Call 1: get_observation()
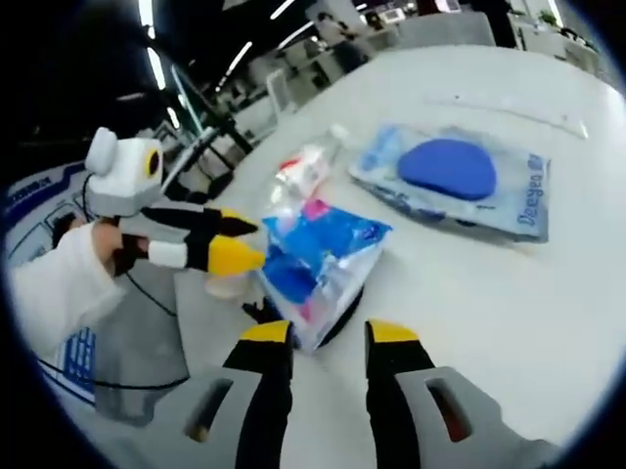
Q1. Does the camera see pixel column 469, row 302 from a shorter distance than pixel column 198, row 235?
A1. yep

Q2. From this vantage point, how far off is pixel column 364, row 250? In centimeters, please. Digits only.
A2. 13.0

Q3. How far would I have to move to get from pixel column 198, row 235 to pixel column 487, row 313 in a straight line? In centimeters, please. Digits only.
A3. 22.0

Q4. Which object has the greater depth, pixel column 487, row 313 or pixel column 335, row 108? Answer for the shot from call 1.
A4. pixel column 335, row 108

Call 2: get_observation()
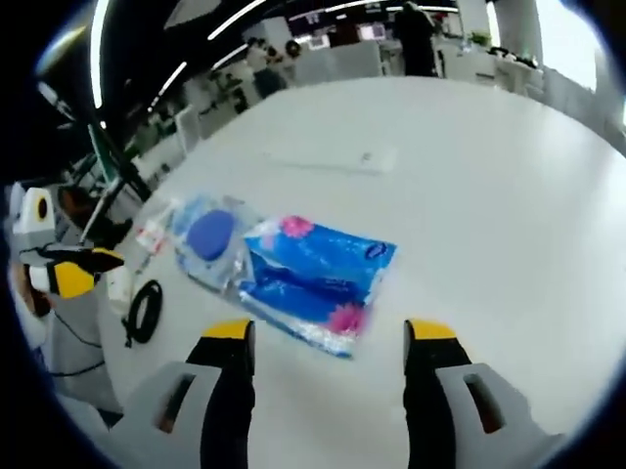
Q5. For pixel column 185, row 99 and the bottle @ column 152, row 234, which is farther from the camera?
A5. pixel column 185, row 99

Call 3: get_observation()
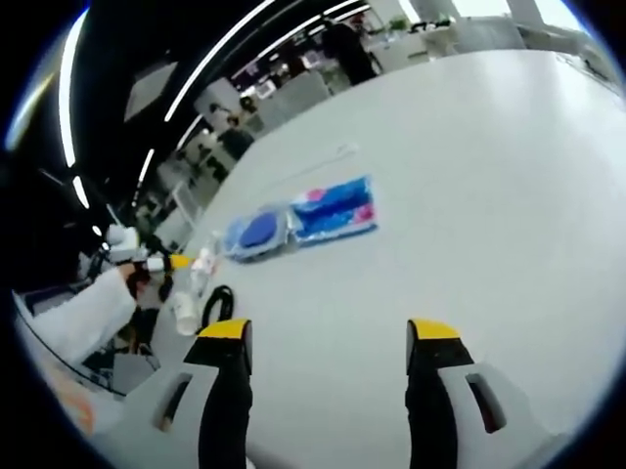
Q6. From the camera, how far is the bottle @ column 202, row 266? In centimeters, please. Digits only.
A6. 40.2

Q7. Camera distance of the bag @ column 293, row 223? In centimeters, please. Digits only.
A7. 31.4

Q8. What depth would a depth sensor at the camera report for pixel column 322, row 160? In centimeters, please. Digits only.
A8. 44.4

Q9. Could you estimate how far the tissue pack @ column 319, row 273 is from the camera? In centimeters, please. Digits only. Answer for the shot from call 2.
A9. 15.7

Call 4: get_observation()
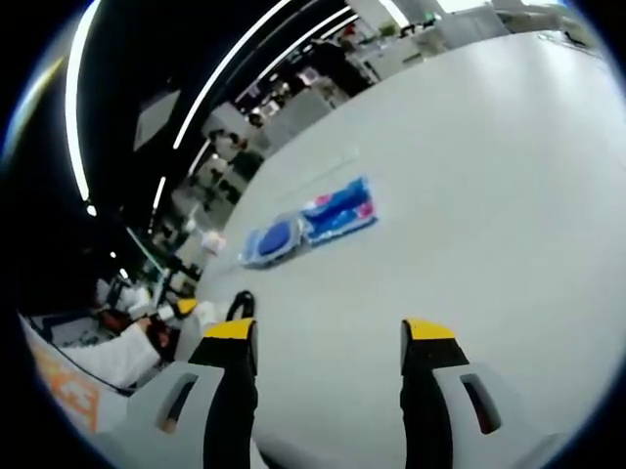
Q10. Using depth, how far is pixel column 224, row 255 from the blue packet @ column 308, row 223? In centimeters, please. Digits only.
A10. 45.8

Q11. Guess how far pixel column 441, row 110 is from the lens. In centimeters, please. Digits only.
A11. 32.1

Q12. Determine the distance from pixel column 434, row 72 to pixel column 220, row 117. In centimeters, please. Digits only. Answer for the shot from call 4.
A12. 459.6

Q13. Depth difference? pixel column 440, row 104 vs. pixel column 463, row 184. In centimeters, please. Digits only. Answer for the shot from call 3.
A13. 12.3

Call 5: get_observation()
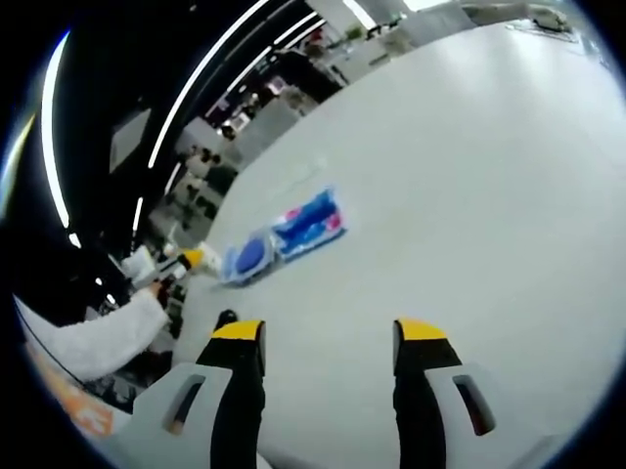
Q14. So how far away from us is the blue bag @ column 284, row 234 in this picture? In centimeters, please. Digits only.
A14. 34.7

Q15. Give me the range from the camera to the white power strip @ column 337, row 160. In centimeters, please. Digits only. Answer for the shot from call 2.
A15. 29.2

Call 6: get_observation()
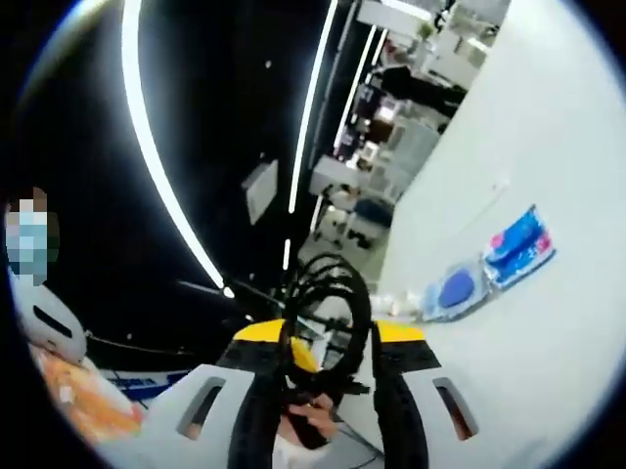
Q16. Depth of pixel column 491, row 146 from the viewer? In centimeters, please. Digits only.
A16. 38.2

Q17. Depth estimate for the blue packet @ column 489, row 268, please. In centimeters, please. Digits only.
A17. 26.7

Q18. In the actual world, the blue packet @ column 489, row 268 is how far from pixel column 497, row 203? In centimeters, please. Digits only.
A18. 15.9

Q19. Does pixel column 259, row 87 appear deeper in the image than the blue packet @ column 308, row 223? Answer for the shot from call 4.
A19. yep

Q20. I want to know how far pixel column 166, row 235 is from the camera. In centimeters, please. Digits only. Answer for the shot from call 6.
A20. 212.5

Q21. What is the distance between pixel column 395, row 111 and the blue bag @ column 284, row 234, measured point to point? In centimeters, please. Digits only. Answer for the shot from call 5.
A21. 34.6

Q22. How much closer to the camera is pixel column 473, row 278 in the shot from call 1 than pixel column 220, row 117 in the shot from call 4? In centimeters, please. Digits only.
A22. 356.9

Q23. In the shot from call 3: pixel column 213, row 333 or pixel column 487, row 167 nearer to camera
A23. pixel column 213, row 333

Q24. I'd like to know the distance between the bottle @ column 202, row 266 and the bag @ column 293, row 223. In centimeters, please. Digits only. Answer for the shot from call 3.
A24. 25.8

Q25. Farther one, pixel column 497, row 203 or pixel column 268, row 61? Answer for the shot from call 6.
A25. pixel column 268, row 61

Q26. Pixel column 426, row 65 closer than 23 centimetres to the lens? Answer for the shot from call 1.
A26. nope

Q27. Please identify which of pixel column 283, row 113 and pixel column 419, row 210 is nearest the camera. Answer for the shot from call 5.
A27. pixel column 419, row 210

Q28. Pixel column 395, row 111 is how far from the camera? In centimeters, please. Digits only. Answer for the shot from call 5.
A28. 37.6

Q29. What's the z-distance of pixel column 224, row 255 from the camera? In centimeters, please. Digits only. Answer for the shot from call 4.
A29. 66.4

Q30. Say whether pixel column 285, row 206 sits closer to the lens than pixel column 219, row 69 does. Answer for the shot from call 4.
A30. yep

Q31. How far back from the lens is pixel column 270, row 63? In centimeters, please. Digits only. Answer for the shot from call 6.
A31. 217.8

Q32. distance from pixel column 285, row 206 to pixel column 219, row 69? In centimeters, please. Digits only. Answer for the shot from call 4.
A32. 433.0

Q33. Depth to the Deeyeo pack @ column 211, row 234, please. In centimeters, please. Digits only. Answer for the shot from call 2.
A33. 24.9

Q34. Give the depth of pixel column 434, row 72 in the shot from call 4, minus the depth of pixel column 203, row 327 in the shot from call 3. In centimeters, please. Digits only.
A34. 13.8

